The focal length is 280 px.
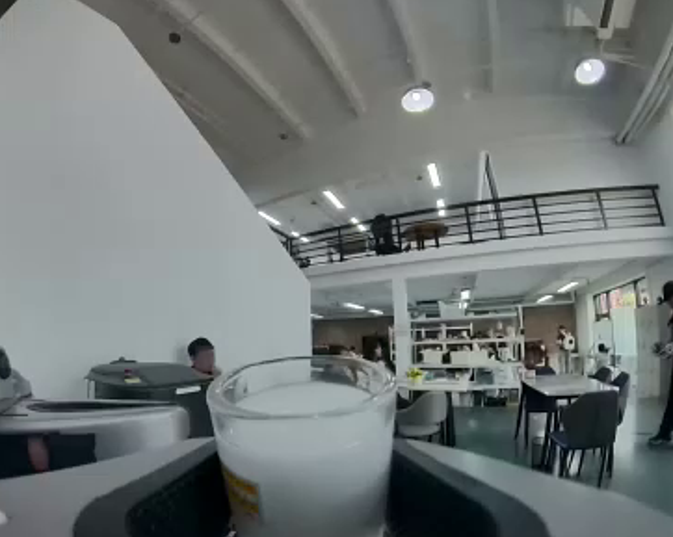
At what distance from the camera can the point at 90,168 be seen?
4.397ft

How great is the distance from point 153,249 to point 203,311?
59.7 cm

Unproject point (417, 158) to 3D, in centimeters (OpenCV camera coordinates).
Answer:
(155.9, -212.8, 526.8)

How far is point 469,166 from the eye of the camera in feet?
19.04

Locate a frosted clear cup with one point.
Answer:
(303, 484)

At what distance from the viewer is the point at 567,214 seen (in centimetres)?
402.7

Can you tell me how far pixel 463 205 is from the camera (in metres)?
4.64

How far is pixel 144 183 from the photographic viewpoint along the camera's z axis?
1690 millimetres

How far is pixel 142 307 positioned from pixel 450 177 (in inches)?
258.90

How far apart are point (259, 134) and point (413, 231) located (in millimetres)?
3788

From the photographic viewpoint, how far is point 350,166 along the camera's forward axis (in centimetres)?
573.8

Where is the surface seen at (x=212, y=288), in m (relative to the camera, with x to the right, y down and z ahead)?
(-0.988, 0.150, 2.115)

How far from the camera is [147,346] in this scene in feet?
4.99

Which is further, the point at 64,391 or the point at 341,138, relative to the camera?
the point at 341,138

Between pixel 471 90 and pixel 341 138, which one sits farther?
pixel 341 138

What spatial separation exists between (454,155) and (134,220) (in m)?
5.23

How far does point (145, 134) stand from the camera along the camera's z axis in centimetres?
173.6

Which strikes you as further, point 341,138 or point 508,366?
point 341,138
